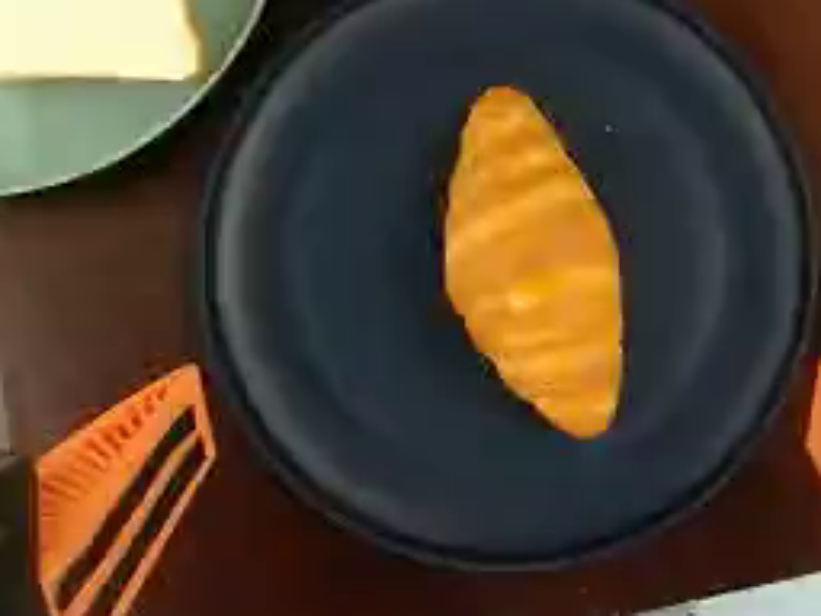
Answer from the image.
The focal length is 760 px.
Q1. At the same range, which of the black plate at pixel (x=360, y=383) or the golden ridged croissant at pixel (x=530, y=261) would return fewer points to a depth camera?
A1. the golden ridged croissant

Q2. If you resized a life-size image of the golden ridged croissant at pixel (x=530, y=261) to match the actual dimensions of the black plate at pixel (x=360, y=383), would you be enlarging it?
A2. yes

